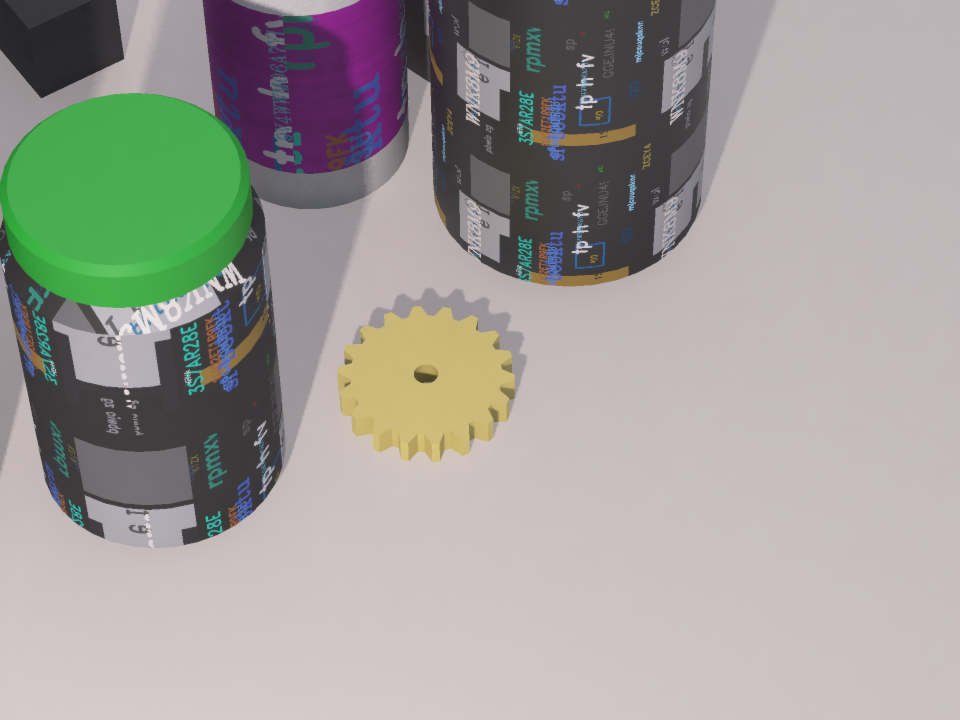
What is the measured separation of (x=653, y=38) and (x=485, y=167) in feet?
0.218

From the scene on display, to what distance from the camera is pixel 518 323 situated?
32.18 inches

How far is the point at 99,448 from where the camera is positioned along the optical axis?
2.403 feet

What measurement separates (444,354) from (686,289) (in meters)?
0.074

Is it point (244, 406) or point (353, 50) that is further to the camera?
point (353, 50)

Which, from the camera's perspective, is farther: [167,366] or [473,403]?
[473,403]

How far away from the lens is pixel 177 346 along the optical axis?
2.305ft

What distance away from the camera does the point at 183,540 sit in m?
0.762

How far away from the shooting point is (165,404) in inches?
28.25

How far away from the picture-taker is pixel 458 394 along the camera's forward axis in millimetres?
792

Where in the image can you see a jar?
(144,318)

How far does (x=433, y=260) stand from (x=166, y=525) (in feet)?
0.407

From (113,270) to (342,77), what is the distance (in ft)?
0.471

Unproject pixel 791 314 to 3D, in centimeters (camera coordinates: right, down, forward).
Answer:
(8.7, -1.3, 81.9)

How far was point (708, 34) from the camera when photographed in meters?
0.776

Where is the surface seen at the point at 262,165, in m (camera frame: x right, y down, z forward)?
(-0.062, -0.055, 0.835)

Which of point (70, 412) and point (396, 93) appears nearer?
point (70, 412)

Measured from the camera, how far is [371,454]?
789 millimetres
